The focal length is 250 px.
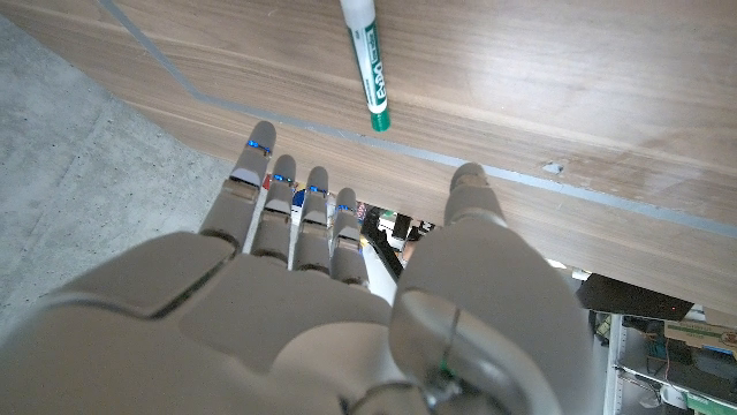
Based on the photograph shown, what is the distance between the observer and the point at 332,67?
0.685 feet

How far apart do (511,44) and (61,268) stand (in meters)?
0.690

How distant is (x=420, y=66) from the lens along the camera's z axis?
0.180 meters

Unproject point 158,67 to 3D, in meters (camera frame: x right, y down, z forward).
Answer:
(-0.242, -0.159, 0.301)

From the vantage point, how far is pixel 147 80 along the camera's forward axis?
34.2cm

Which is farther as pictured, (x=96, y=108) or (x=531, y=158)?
(x=96, y=108)

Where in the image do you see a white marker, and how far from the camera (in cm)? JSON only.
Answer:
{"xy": [365, 60], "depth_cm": 16.6}

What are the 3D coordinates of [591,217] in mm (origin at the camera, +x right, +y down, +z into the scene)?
(262, 4, 293)

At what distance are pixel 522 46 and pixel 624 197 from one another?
196 mm

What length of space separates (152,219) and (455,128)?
0.657 metres

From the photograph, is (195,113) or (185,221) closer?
(195,113)

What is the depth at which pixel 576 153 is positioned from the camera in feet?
0.685

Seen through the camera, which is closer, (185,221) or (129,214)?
(129,214)

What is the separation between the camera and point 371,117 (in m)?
0.224

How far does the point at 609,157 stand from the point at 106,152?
704 mm

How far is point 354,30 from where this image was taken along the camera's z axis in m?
0.149

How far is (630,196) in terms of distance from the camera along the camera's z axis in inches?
9.27

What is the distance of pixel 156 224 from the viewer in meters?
0.580
